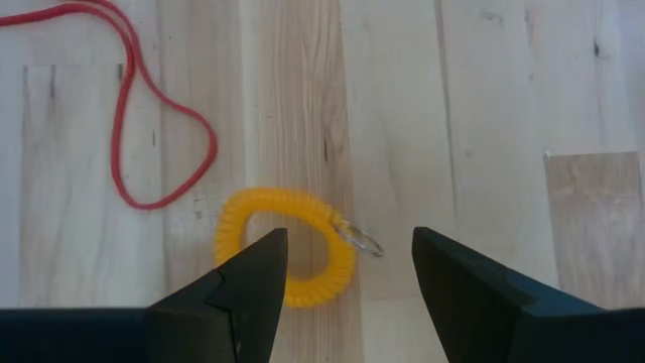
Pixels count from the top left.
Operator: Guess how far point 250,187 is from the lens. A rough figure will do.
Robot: approx. 5 in
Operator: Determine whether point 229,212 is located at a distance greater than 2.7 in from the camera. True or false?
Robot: true
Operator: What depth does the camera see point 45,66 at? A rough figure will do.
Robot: approx. 5 in
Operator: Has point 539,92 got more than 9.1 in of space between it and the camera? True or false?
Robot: false
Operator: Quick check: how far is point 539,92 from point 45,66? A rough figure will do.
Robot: approx. 8 in
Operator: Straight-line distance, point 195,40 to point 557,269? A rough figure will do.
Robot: approx. 7 in
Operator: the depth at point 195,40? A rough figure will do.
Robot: approx. 5 in
